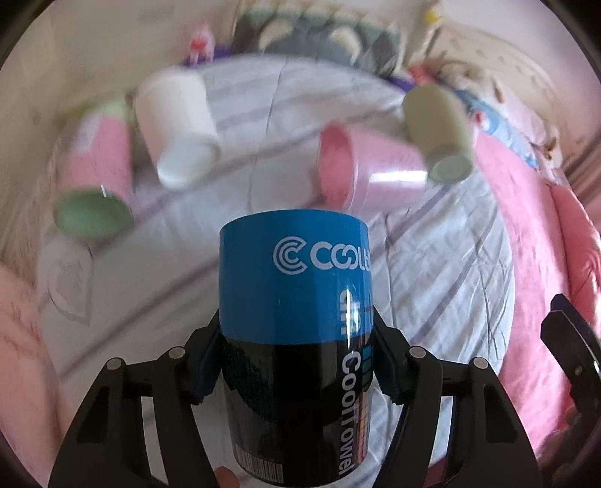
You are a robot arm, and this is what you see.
Query: Guess how far the spot at pixel (419, 83) is from the lens.
A) 0.46 meters
B) 0.68 meters
Result: B) 0.68 meters
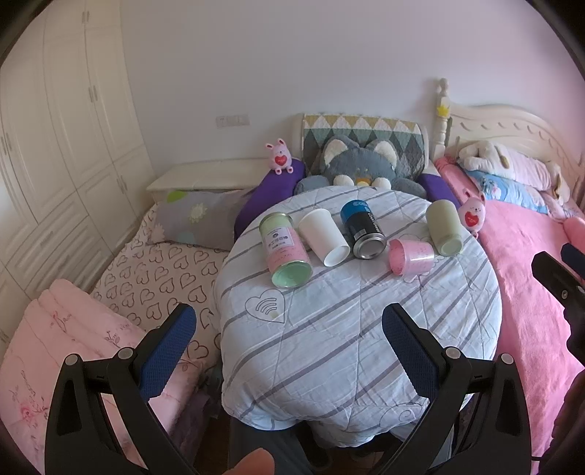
Query: Guess how far the spot at pixel (162, 414) is from the lens.
A) 0.39 meters
B) 0.57 meters
C) 0.84 meters
Result: A) 0.39 meters
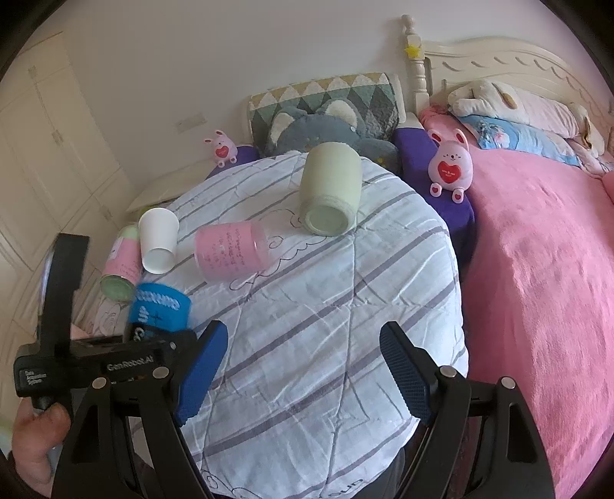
Query: Guess how far the spot at pixel (183, 139) is from the lens.
A) 0.51 meters
B) 1.26 meters
C) 0.80 meters
Result: B) 1.26 meters
